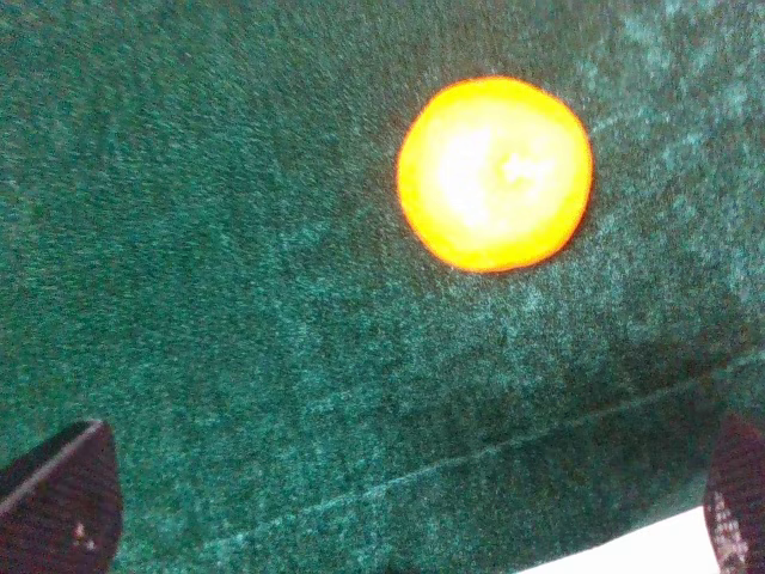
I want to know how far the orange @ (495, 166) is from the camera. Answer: around 26.2 centimeters
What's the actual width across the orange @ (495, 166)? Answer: around 7.3 centimeters
